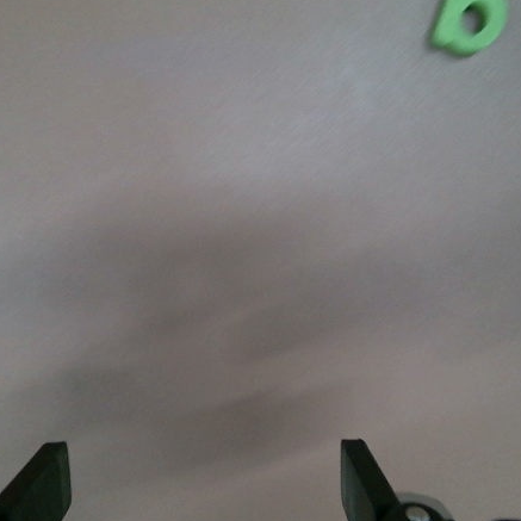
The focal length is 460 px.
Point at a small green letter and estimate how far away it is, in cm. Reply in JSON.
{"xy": [460, 44], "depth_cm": 19.1}
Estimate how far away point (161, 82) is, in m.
0.202
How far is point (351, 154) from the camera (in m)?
0.204
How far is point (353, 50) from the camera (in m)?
0.195
